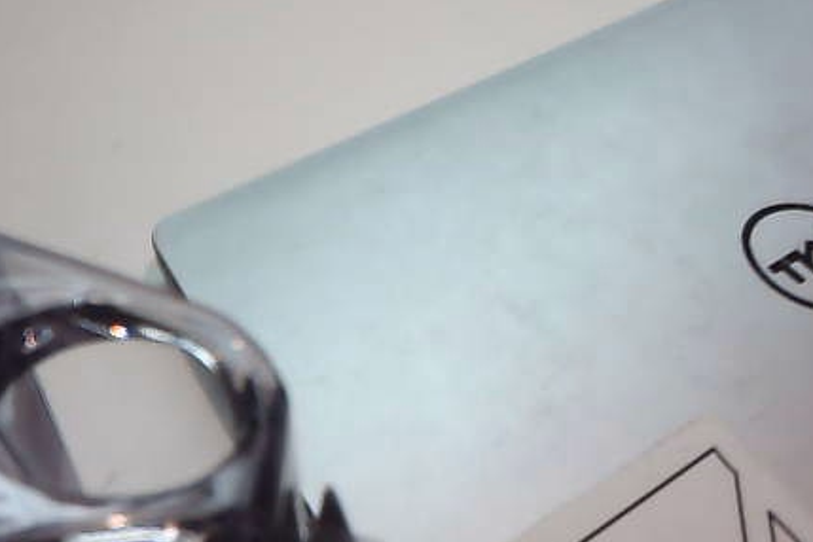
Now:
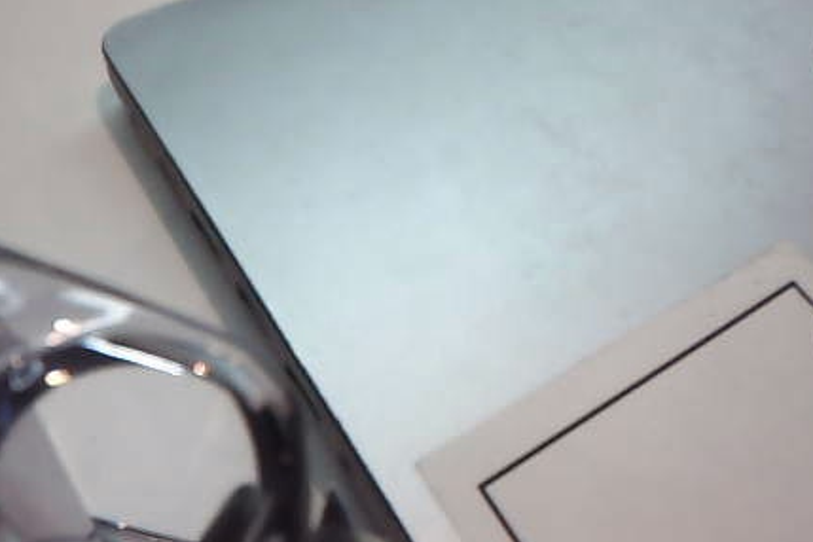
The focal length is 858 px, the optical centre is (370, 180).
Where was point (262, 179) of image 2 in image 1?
[284, 358]
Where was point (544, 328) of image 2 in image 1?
[512, 490]
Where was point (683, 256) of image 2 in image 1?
[625, 425]
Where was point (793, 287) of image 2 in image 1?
[713, 452]
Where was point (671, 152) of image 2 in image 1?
[617, 331]
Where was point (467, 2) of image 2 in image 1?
[451, 195]
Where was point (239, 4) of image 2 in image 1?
[263, 199]
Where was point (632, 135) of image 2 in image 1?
[585, 316]
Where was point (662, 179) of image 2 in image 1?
[609, 355]
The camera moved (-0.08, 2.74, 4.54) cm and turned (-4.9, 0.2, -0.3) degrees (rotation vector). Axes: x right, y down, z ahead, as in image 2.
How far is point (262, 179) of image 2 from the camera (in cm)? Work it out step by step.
Match in image 1: (284, 358)
Lens distortion: small
Without the rotation = (284, 358) rotated by (4.9, -0.2, 0.3) degrees = (281, 282)
Parallax in y = 282 − 179 = 103 px
Pixels from centre = 282 − 180 = 102 px
Depth = (focal length × move down − pixels from centre × move ahead) ÷ parallax = (858 × 2.74 − 102 × 4.54) ÷ 103 = (2350.92 − 463.08) ÷ 103 = 1887.84 ÷ 103 = 18.3 cm
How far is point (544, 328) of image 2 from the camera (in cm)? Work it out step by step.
Match in image 1: (512, 490)
Lens distortion: small
Without the rotation = (512, 490) rotated by (4.9, -0.2, 0.3) degrees = (504, 410)
Parallax in y = 410 − 328 = 82 px
Pixels from centre = 410 − 180 = 230 px
Depth = (focal length × move down − pixels from centre × move ahead) ÷ parallax = (858 × 2.74 − 230 × 4.54) ÷ 82 = (2350.92 − 1044.2) ÷ 82 = 1306.72 ÷ 82 = 15.9 cm
